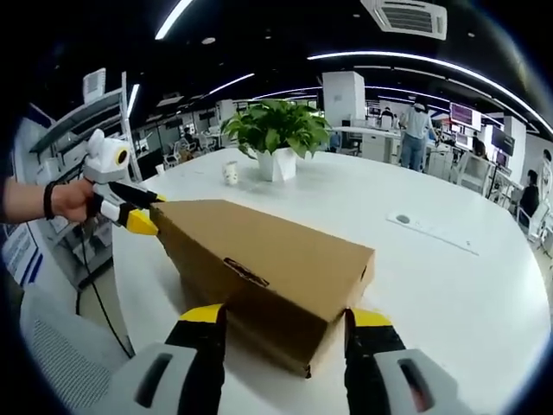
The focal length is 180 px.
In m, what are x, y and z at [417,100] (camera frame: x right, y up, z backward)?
(1.817, 1.675, -1.550)

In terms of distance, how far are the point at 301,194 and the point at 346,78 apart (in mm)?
5286

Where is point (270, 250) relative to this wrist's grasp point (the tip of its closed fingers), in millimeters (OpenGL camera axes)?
(-21, 36, -4)

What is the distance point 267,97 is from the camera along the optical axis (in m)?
5.396

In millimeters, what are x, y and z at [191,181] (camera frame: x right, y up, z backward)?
(-470, 213, -818)

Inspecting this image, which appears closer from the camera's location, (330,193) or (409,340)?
(409,340)

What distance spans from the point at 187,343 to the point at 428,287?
0.340 metres

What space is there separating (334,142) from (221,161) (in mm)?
3506

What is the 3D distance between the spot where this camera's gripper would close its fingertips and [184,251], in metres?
0.116

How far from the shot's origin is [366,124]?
4.046 metres

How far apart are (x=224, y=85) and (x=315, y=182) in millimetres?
5927

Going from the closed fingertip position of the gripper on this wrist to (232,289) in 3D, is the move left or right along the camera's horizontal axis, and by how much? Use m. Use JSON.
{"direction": "left", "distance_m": 0.046}

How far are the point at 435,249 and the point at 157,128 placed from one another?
6920mm

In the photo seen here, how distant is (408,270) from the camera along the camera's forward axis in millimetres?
269

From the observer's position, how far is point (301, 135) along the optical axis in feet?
1.848

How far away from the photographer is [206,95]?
4.709 meters

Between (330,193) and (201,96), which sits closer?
(330,193)

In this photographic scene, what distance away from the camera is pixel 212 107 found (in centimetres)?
532.3

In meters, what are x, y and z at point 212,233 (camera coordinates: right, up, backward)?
(-0.062, -0.009, -0.147)

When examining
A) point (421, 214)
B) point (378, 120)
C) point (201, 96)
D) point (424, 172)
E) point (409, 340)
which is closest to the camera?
point (409, 340)

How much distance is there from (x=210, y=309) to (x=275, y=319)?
4.0 cm

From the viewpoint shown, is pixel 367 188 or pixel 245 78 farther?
pixel 245 78

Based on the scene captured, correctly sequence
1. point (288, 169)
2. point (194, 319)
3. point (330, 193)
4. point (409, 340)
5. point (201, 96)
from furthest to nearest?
1. point (201, 96)
2. point (288, 169)
3. point (330, 193)
4. point (409, 340)
5. point (194, 319)

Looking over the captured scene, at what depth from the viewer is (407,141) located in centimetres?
193.4

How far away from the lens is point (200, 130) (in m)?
5.302

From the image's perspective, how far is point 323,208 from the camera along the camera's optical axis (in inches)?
18.70

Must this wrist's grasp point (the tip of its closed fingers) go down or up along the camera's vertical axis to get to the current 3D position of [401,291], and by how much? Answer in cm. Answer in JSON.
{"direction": "down", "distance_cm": 5.5}
